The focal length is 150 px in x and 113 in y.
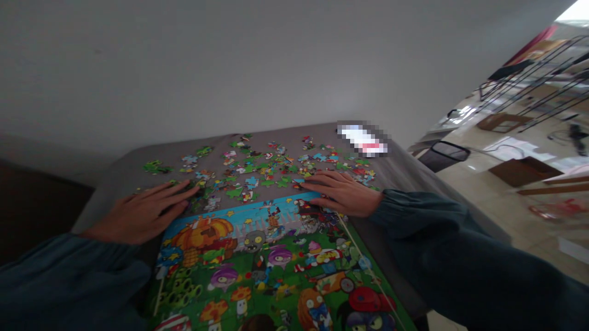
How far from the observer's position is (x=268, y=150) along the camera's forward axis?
38.2cm

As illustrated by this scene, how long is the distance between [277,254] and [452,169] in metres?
2.178

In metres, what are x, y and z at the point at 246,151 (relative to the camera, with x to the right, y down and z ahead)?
(-0.133, -0.048, 0.374)

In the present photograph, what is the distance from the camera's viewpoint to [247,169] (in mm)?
332

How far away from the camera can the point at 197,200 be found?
0.924 ft

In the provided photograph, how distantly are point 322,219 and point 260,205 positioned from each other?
0.390 ft

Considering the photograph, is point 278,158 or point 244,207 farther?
point 278,158

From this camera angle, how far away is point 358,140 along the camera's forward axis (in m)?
0.454

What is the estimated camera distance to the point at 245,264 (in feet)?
0.693

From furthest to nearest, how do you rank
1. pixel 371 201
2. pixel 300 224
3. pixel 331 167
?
1. pixel 331 167
2. pixel 300 224
3. pixel 371 201

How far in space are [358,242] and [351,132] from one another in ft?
1.236

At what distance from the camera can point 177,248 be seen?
0.221 m

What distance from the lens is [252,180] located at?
1.038 feet

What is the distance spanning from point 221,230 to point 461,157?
147.0 centimetres

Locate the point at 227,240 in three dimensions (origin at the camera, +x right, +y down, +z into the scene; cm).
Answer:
(-11.2, 15.6, 23.1)

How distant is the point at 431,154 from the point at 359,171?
1.121 metres

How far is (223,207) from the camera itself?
0.275 metres

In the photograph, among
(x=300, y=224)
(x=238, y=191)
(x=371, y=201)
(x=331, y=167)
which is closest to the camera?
(x=371, y=201)

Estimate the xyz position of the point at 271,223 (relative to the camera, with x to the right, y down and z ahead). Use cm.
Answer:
(-4.8, 13.2, 25.6)

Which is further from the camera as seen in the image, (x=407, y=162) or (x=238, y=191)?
(x=407, y=162)

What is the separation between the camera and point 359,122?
459 millimetres

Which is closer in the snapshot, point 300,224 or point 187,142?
point 300,224

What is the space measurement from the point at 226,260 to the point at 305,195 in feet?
0.583
